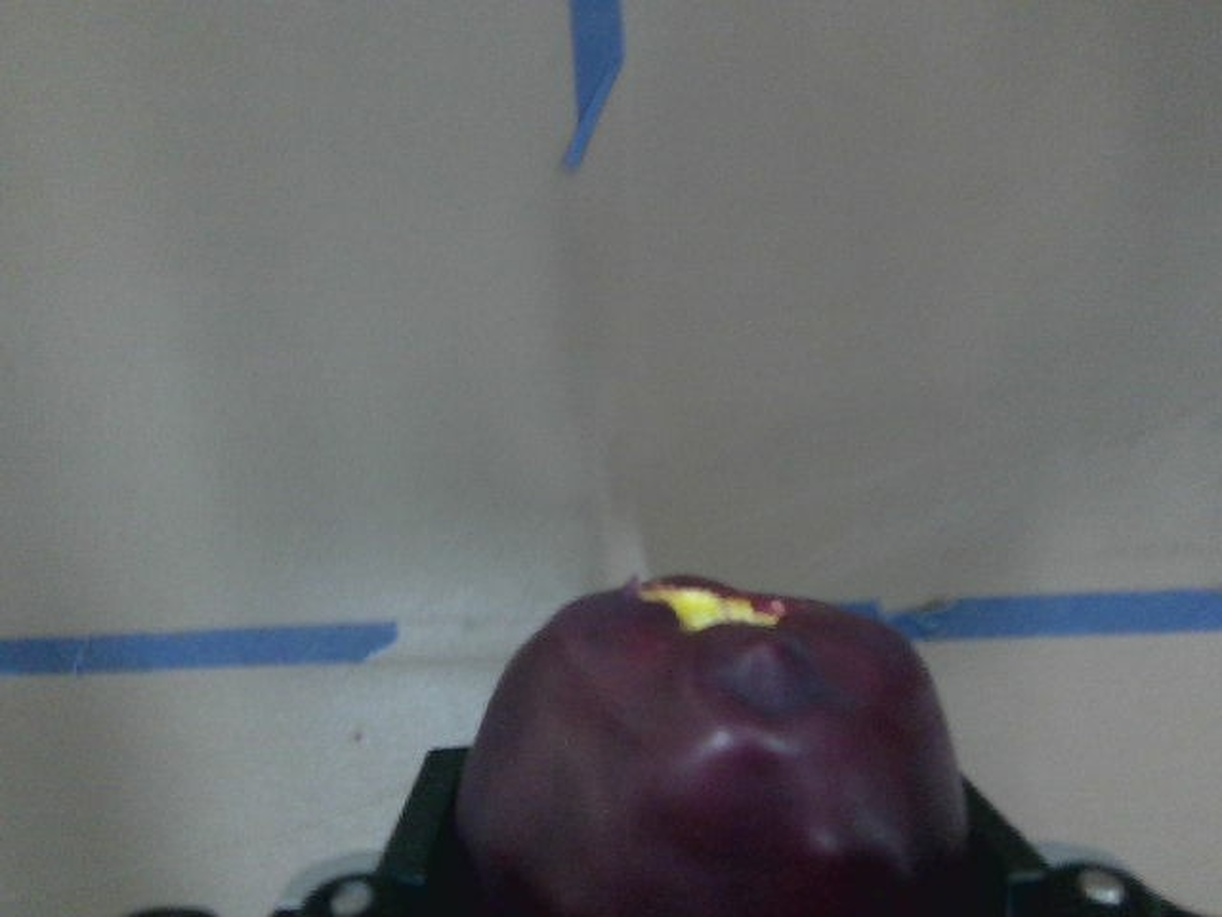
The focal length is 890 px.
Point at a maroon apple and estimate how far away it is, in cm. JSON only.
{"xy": [697, 746], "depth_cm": 13.7}
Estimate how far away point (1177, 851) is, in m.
0.200
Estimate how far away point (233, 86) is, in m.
0.179
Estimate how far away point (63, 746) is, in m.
0.226
